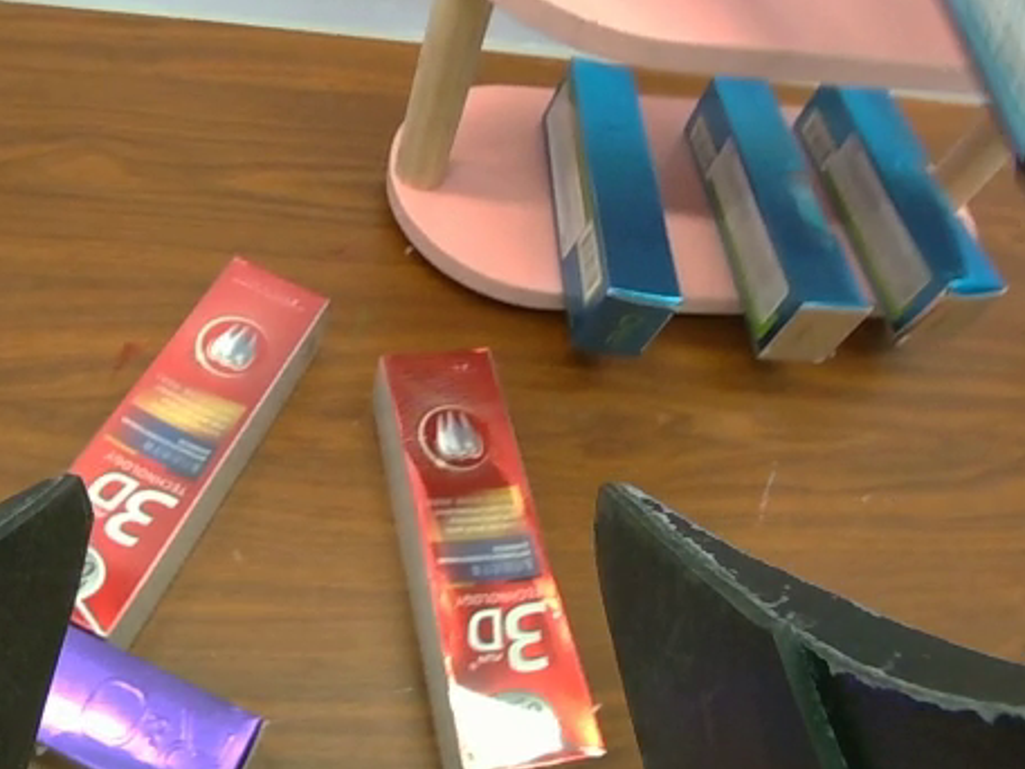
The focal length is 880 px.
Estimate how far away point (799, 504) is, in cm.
46.8
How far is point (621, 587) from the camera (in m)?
0.133
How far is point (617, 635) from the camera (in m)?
0.136
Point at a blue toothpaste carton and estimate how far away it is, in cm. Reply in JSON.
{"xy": [614, 255], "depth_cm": 44.3}
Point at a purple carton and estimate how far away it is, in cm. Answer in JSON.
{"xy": [131, 722], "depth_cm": 31.2}
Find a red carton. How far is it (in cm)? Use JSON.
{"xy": [515, 716], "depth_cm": 34.2}
